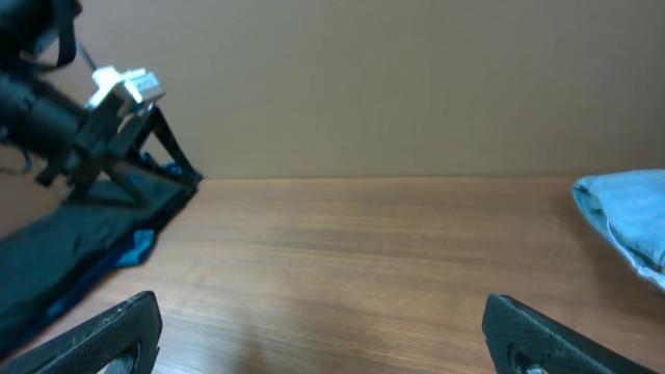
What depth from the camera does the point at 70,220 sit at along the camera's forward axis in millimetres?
641

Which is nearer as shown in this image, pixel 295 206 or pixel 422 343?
pixel 422 343

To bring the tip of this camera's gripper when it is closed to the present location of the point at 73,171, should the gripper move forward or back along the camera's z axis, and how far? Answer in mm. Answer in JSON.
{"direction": "forward", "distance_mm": 175}

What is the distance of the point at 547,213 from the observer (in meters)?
0.463

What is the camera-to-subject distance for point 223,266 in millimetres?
496

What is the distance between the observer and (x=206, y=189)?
772 millimetres

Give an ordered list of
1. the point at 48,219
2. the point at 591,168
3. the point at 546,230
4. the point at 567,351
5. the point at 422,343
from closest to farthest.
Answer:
the point at 567,351 < the point at 422,343 < the point at 546,230 < the point at 591,168 < the point at 48,219

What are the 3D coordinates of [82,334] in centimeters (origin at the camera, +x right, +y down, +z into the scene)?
(-4.9, 3.0, 6.7)

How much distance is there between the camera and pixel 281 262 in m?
0.480

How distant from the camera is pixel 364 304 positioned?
0.382 m

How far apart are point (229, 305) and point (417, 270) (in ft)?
0.781

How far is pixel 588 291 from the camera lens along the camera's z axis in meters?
0.340

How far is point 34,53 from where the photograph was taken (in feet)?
0.871

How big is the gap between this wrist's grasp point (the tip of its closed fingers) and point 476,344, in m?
0.281

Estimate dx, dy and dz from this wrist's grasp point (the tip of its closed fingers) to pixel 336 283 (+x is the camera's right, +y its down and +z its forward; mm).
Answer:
(9, 87, 327)

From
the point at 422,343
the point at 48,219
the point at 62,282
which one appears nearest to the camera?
the point at 422,343

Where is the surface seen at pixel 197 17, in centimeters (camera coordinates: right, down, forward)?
(-24.0, -30.9, 61.2)

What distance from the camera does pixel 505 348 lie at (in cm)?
8.5

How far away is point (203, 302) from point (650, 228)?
1.653 feet

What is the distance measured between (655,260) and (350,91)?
45.1 centimetres

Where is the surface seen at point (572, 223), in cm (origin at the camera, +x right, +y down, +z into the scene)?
(31.7, 5.0, 43.6)

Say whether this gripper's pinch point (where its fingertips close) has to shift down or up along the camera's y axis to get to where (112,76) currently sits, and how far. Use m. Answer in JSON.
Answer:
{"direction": "up", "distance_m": 0.140}

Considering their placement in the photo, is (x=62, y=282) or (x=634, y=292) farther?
(x=62, y=282)

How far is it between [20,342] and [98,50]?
596 mm

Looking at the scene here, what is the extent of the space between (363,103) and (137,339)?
21.75 inches

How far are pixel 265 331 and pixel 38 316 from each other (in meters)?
0.325

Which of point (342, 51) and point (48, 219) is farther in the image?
point (48, 219)
